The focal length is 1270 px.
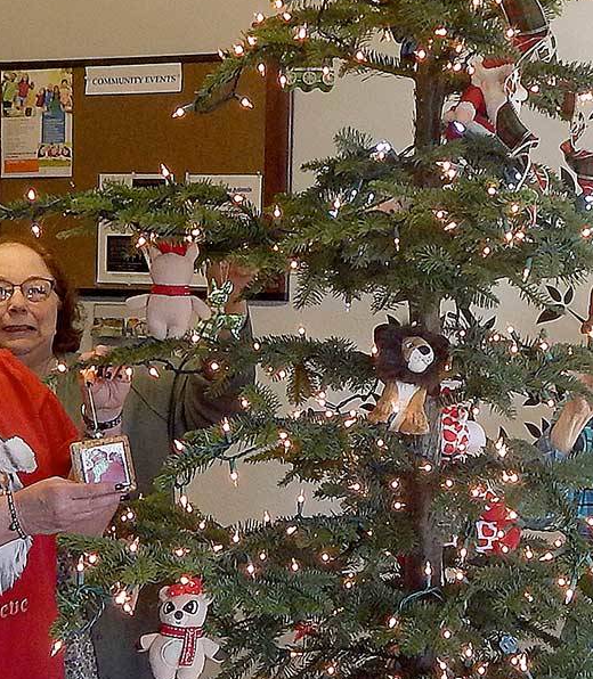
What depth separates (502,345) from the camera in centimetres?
145

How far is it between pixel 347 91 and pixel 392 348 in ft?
5.69

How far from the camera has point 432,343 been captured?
4.79 feet

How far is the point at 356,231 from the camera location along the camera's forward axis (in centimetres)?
137

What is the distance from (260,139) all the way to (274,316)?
1.39 feet

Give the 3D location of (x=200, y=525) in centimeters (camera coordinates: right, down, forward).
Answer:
(-11, 22, 147)

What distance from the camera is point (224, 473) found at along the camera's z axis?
3.18 meters

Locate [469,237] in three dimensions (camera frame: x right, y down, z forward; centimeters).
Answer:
(18, -11, 136)

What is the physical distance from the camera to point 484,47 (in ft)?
4.72

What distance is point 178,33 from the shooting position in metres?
3.31

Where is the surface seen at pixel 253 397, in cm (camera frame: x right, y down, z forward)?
(-5, 7, 146)

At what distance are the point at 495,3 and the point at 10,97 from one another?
232 centimetres

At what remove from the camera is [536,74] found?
4.84 feet

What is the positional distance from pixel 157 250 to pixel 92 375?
173 mm

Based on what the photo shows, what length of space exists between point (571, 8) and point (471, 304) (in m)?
1.52

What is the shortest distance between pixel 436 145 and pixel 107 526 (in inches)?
25.0

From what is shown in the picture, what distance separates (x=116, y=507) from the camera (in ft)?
5.42

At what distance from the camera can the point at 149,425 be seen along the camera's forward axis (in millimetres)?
2211
